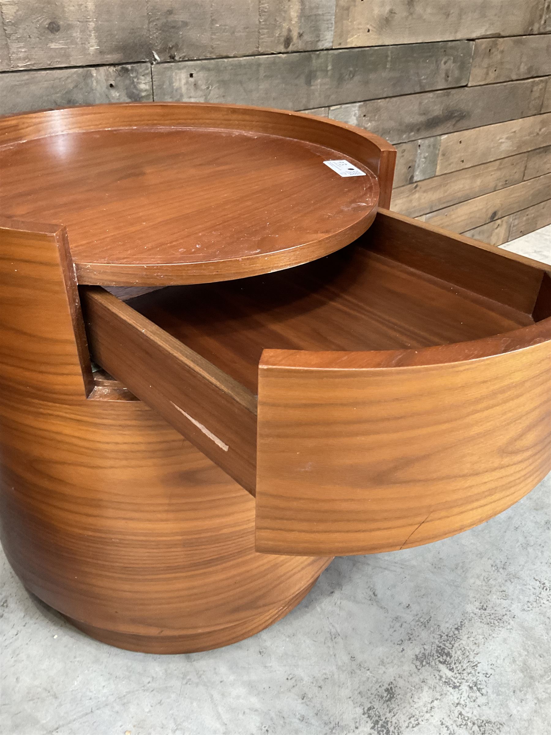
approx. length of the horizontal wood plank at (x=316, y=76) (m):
0.7
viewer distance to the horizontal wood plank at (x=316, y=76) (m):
2.2
